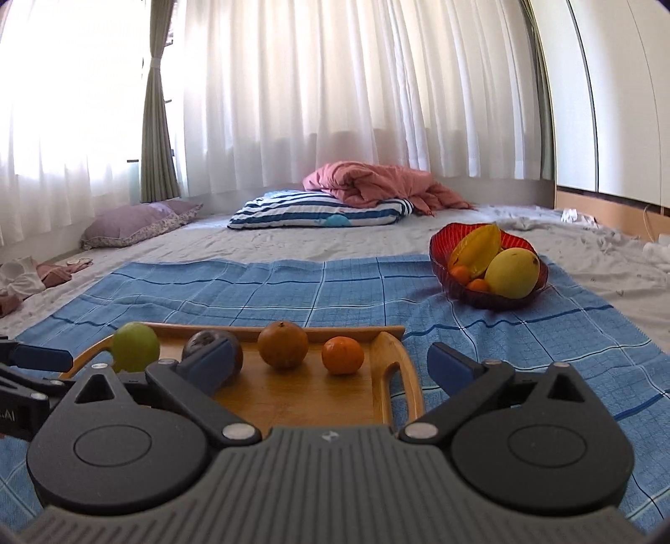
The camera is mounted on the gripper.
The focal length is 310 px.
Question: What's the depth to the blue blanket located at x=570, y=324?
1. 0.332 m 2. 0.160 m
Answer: 1. 0.332 m

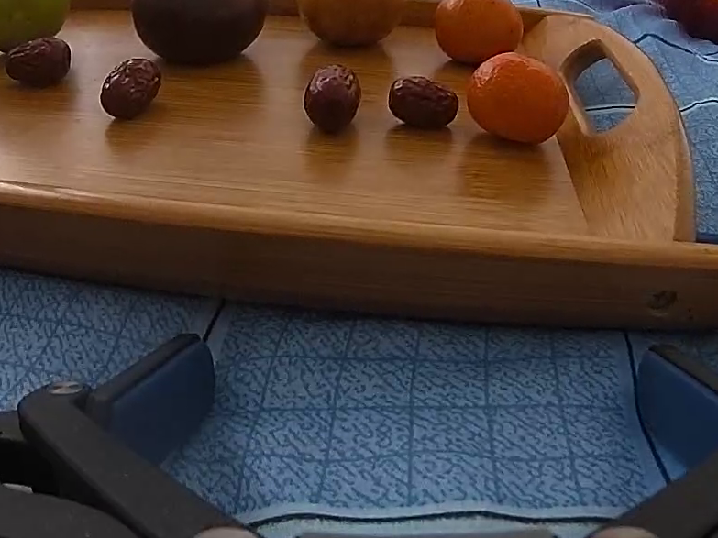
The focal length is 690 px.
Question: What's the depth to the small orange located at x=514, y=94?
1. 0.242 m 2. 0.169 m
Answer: 1. 0.242 m

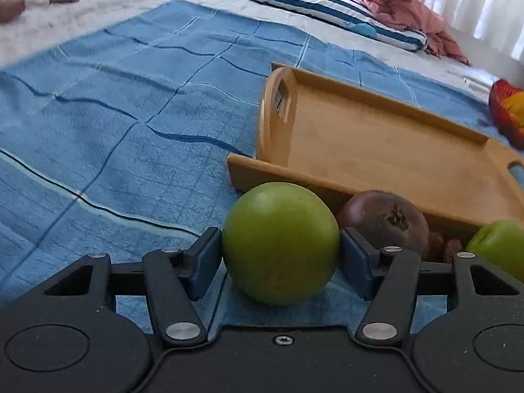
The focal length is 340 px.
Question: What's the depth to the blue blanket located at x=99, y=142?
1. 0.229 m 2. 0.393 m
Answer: 1. 0.229 m

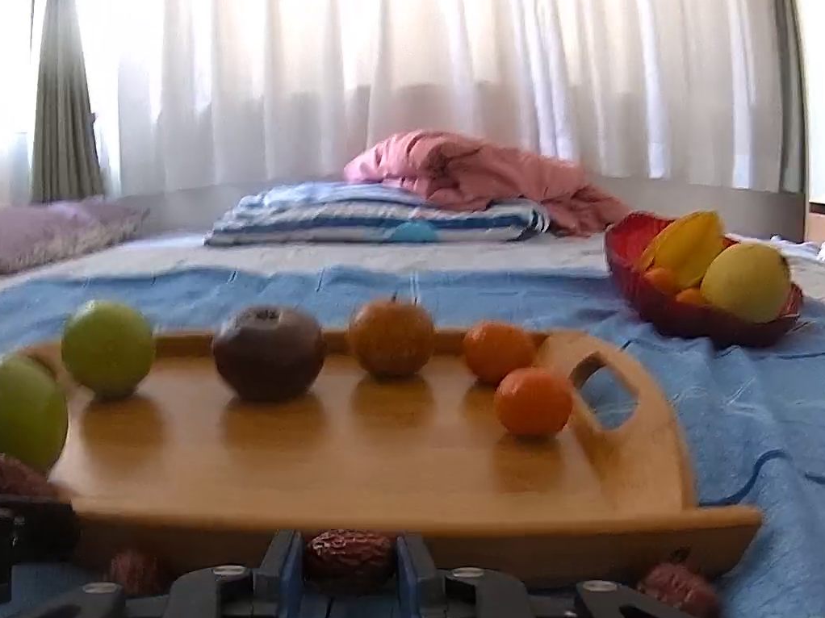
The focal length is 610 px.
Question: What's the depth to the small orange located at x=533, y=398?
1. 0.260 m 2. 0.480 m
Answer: 1. 0.260 m

